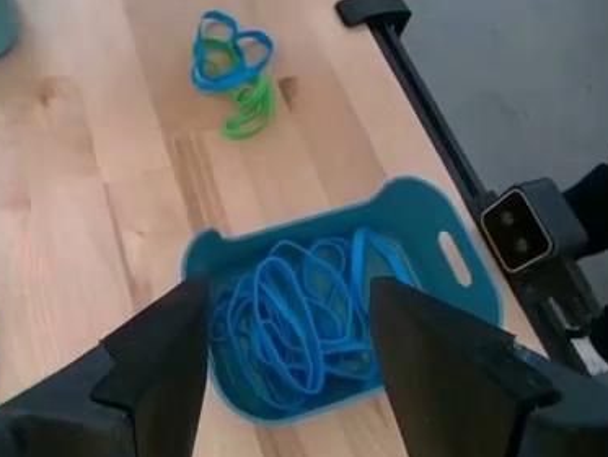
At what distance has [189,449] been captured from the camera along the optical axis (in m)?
0.09

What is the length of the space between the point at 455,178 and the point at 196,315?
327 mm

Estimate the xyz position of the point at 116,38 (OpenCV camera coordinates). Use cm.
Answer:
(-14.3, -14.5, 38.7)

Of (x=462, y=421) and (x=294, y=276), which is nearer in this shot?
(x=462, y=421)

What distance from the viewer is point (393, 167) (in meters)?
0.38

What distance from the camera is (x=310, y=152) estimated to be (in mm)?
373

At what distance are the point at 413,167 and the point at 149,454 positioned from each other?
0.34m

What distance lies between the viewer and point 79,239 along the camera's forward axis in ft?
1.04

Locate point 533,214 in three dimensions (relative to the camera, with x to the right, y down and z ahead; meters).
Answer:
(0.131, -0.008, 0.321)

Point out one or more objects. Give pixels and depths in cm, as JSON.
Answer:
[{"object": "blue basket", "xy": [460, 253], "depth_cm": 30.3}]

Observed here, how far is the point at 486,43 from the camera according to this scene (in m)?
1.60

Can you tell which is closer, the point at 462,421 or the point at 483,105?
the point at 462,421

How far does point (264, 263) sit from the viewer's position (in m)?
0.30

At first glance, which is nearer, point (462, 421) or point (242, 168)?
point (462, 421)

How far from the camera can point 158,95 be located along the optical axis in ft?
1.22

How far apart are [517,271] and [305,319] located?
5.45 inches

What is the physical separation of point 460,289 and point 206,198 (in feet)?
0.54

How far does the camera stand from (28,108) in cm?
34.8
